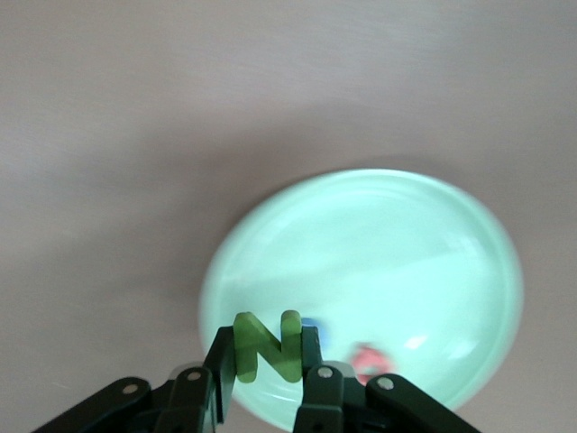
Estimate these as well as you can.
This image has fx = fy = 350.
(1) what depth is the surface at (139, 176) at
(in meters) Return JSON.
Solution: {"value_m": 0.214}
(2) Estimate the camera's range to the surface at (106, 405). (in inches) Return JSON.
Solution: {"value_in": 3.9}
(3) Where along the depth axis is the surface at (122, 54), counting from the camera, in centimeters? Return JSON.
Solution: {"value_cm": 19.3}
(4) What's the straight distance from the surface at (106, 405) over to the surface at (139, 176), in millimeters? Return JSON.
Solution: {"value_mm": 144}
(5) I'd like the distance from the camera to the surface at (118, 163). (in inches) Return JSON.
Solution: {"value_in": 8.3}
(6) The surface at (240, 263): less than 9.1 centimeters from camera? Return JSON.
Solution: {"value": false}
